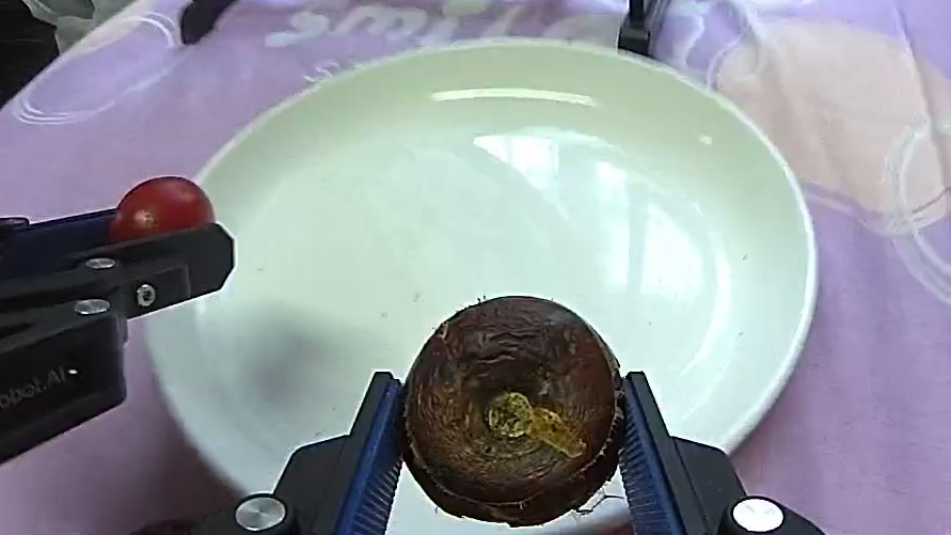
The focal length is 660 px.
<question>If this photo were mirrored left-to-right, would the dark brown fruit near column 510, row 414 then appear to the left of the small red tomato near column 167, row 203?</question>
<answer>yes</answer>
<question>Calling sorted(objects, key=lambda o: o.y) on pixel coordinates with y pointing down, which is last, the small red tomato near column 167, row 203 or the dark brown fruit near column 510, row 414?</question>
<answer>the dark brown fruit</answer>
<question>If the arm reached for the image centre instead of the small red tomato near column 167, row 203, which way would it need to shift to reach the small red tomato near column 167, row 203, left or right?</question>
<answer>left</answer>
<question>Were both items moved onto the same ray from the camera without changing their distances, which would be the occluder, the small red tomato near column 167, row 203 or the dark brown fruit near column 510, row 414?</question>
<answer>the dark brown fruit</answer>
